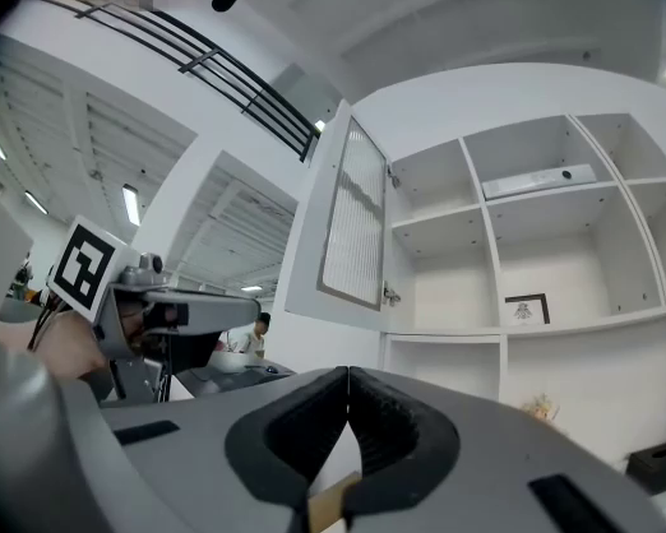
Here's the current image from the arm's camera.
depth at the cabinet door seen at (350, 218) ... 16.5 in
measured depth of the point at (257, 214) ... 90.0 in
3D distance between the point at (340, 338) and the cabinet door seen at (350, 218) ... 24.1 in
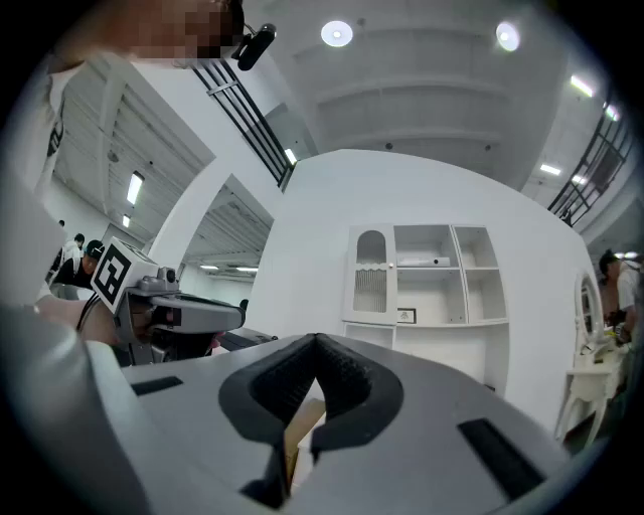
depth at the cabinet door seen at (371, 275) ... 33.9 in
measured depth of the point at (334, 125) ... 131.7 in
3D distance between the point at (334, 125) and the cabinet door seen at (371, 275) ... 176.2 in
